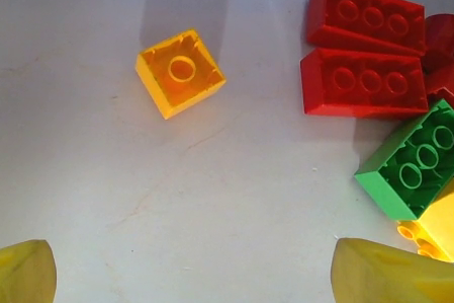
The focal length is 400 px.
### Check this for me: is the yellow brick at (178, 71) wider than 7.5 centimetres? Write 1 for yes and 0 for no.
0

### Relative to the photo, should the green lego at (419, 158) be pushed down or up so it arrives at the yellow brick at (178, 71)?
up

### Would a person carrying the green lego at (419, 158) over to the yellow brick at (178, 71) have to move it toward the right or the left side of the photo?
left

